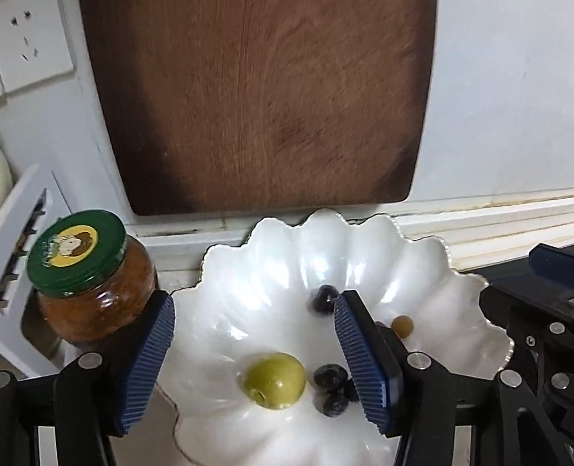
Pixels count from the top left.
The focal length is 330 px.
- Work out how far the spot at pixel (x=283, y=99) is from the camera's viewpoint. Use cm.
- Somewhere near 23.7 cm.
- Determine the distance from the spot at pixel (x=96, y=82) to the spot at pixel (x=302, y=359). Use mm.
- roughly 293 mm
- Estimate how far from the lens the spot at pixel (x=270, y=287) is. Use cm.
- Somewhere near 32.7 cm.
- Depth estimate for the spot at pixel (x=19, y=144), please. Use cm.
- Somewhere near 25.2 cm.
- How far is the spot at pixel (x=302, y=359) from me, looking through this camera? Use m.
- The camera is 0.289 m from the spot at pixel (x=302, y=359).
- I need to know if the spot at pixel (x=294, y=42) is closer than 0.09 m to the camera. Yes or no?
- No.
